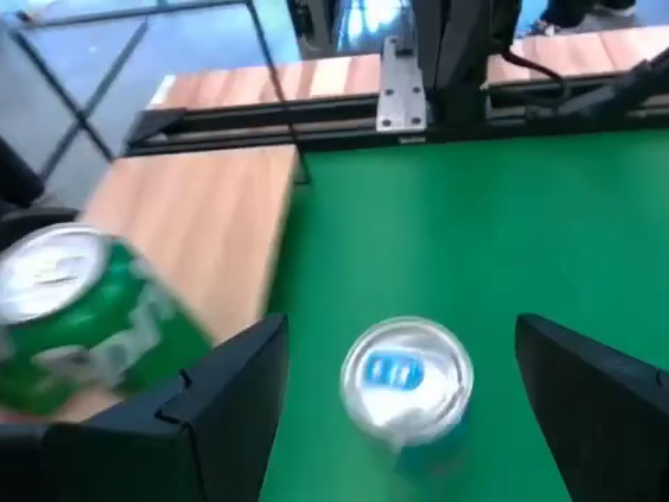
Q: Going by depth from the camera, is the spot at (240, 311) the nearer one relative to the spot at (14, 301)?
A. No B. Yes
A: A
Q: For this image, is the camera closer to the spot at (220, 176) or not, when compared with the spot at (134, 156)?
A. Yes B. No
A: A
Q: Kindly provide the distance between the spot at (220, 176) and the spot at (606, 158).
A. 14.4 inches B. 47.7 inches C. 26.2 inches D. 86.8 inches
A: A
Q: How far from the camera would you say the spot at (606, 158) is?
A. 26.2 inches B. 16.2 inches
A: B
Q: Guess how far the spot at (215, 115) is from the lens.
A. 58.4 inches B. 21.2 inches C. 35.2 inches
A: B
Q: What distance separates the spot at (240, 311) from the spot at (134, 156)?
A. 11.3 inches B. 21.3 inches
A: A
